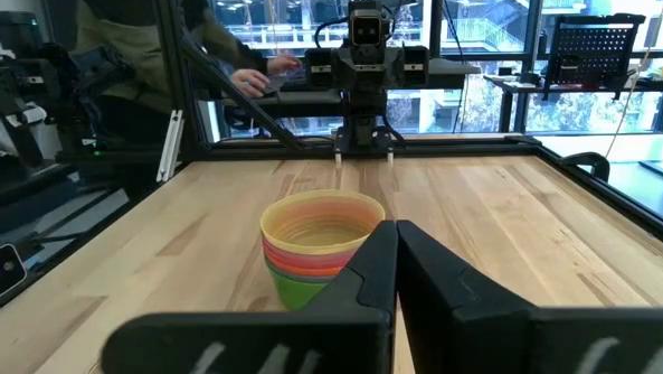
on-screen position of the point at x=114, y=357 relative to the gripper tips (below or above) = below
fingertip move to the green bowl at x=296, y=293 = 70 millimeters left, 153 millimeters down, 161 millimeters forward
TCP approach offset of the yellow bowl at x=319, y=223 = 240 millimeters
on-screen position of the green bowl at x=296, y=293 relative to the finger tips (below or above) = below
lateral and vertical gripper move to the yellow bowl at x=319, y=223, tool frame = 59 millimeters left, 127 millimeters down
